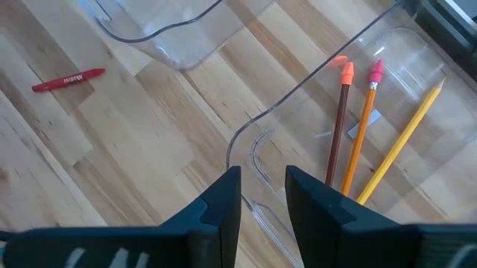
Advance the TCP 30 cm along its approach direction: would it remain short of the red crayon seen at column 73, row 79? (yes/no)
no
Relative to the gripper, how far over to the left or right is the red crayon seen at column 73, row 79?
21.2 cm to the left
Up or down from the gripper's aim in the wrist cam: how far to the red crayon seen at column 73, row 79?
1.8 cm up
